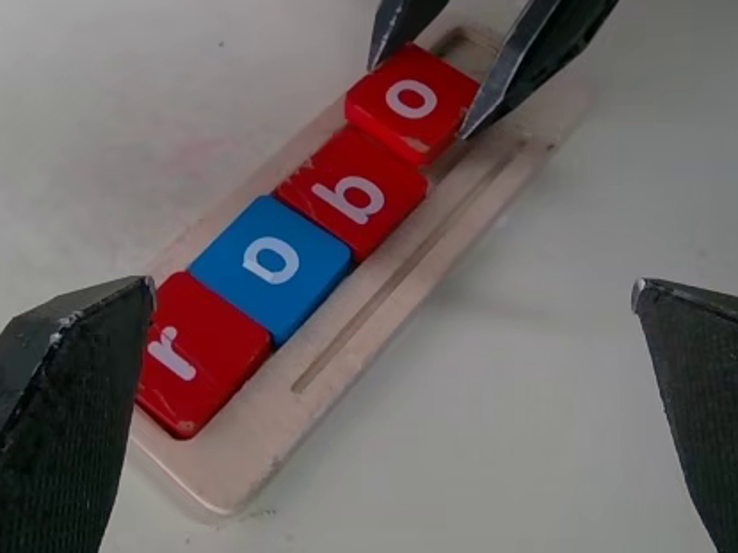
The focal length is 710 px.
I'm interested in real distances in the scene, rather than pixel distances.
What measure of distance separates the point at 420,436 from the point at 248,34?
0.455 ft

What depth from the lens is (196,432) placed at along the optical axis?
0.16m

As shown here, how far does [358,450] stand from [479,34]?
0.463ft

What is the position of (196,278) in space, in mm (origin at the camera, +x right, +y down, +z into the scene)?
(-42, 0, 171)

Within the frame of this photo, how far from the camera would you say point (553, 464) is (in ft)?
0.55

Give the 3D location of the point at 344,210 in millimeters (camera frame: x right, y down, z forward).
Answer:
(-7, -17, 185)

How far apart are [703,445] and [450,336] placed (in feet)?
0.32

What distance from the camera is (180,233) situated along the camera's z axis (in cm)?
18.6

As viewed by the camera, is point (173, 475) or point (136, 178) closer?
point (173, 475)

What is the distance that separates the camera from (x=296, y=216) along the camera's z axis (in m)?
0.18

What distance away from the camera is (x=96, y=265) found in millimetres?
179

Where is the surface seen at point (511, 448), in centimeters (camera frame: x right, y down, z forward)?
(3.3, 4.0, 16.8)

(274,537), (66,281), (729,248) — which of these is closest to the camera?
(274,537)

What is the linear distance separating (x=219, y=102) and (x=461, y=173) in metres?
0.07

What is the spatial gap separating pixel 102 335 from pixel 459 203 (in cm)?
13.1

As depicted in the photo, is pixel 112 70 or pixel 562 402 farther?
pixel 112 70

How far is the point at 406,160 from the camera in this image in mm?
195

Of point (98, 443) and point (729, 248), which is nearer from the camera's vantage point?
point (98, 443)

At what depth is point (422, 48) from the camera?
0.21 m

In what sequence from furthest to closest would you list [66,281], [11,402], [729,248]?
[729,248] > [66,281] > [11,402]

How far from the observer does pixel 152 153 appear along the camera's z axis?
0.648 feet

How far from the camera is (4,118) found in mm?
198
